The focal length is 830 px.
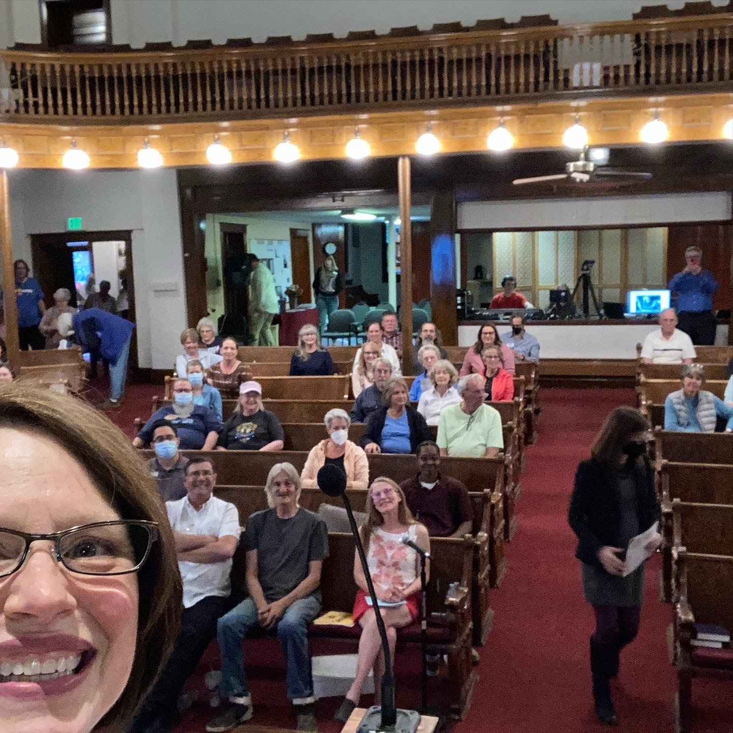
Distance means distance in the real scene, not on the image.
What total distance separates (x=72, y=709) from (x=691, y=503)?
14.7 feet

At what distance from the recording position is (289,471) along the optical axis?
4.34m

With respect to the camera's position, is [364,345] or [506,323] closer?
[364,345]

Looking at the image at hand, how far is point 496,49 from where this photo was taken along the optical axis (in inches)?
350

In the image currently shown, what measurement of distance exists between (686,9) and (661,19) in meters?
2.20

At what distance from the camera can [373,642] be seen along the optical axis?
387cm

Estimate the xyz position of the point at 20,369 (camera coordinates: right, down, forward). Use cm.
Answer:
(-373, 3, 898)

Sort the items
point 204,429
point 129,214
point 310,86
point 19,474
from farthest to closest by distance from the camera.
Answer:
point 129,214 → point 310,86 → point 204,429 → point 19,474

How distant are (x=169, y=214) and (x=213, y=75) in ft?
8.35

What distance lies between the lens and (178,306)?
12250 millimetres

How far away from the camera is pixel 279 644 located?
176 inches

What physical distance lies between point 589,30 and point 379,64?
219 centimetres

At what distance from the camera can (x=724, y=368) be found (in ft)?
26.9

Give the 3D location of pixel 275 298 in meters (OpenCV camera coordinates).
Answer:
(-1.35, -1.02, 12.39)

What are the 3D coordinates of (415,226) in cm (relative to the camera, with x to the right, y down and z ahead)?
(88, -253, 1502)

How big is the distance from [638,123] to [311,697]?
269 inches

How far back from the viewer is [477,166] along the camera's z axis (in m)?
11.2

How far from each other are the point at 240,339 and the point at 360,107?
532 centimetres

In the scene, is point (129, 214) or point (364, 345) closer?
point (364, 345)

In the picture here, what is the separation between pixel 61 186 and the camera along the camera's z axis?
41.1 feet

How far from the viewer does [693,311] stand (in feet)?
32.6

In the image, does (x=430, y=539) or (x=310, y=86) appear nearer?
(x=430, y=539)

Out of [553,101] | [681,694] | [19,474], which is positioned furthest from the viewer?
[553,101]
